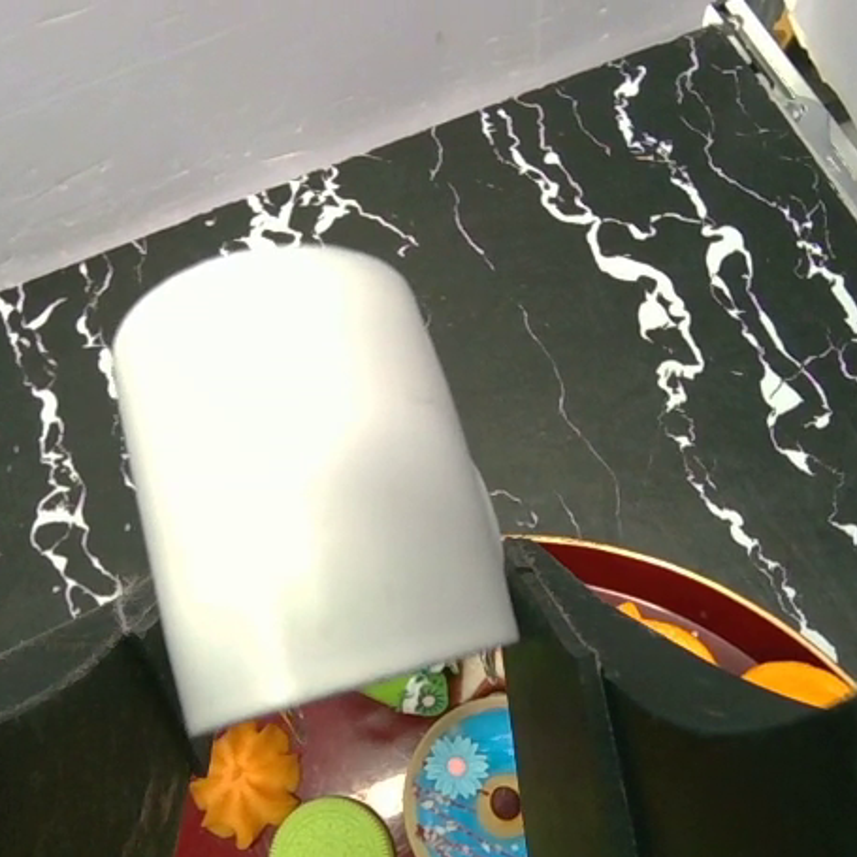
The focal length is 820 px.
[INFO] the white cylinder @ (294, 473) width (inches): 1.9
